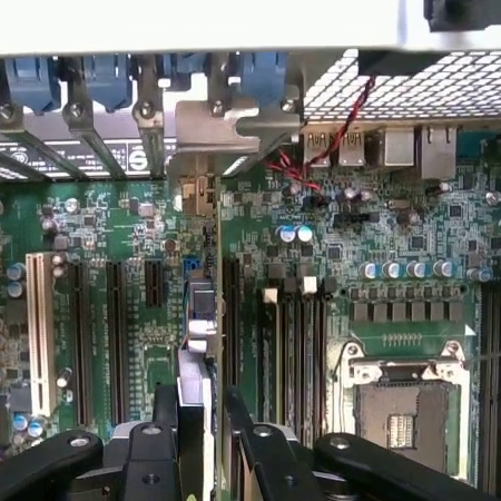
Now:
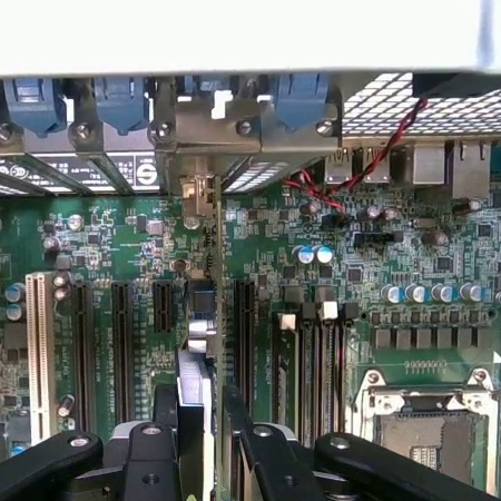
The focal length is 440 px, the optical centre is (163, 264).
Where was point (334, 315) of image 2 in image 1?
[314, 289]
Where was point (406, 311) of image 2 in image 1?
[383, 287]
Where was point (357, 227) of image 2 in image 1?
[336, 208]
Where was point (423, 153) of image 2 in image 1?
[394, 136]
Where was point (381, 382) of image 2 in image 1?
[360, 354]
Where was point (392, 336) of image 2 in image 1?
[369, 310]
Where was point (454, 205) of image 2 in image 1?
[427, 187]
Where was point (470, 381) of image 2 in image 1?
[443, 352]
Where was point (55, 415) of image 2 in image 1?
[54, 386]
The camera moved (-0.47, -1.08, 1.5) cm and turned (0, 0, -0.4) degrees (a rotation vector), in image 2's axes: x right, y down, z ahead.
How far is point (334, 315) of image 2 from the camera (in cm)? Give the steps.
In image 1: (314, 289)
Lens distortion: small
With the camera's turn undone = (314, 289) rotated by (0, 0, 0.4) degrees = (314, 290)
Shift in y = 290 - 315 = -25 px
Pixels from centre = 290 - 264 = 26 px
Depth = (focal length * move down - pixels from centre * move ahead) / shift = (440 * (-1.08) - 26 * 1.5) / (-25) = (-475.2 - 39) / (-25) = -514.2 / (-25) = 20.6 cm
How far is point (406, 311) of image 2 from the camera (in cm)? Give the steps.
In image 1: (383, 287)
Lens distortion: small
With the camera's turn undone = (383, 287) rotated by (0, 0, 0.4) degrees = (383, 289)
Shift in x = 383 - 406 = -23 px
Pixels from centre = 383 - 163 = 220 px
Depth = (focal length * move right - pixels from centre * move ahead) / shift = (440 * (-0.47) - 220 * 1.5) / (-23) = (-206.8 - 330) / (-23) = -536.8 / (-23) = 23.3 cm
